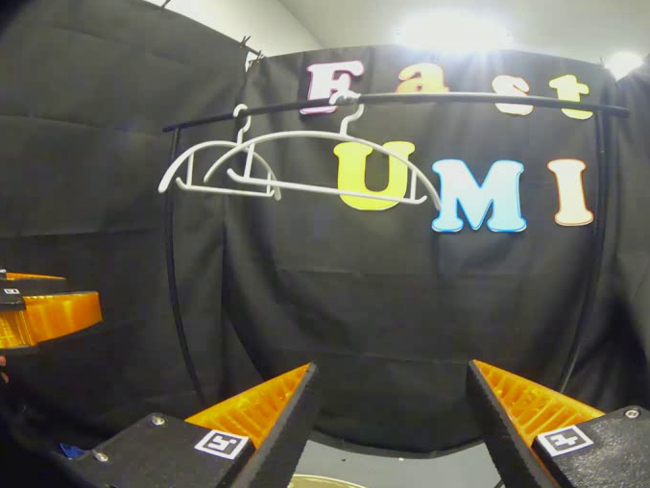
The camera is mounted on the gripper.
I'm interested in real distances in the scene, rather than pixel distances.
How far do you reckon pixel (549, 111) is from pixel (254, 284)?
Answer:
147.7 cm.
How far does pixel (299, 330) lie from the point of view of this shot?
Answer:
120.4 cm.
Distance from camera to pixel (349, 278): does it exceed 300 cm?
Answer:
Nope.
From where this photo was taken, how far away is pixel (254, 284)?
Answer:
126.0 cm.
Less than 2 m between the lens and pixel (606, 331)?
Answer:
Yep.
